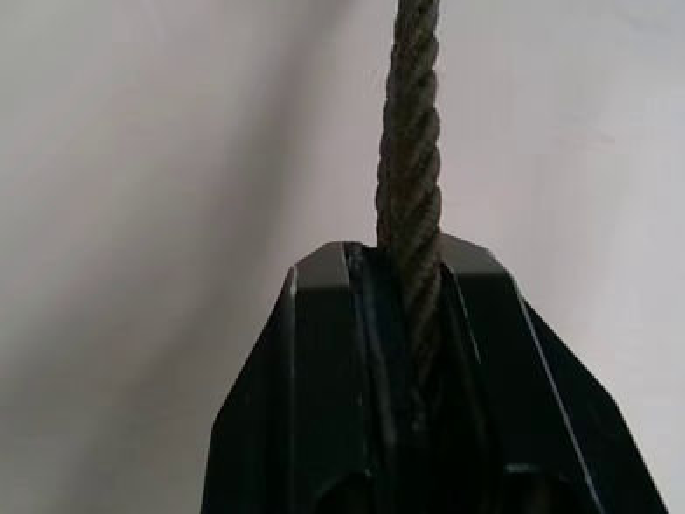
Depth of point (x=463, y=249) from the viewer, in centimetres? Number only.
7.6
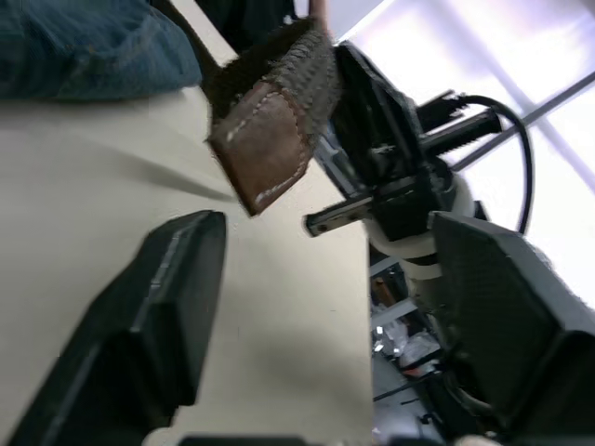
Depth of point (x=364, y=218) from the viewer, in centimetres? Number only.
21.9
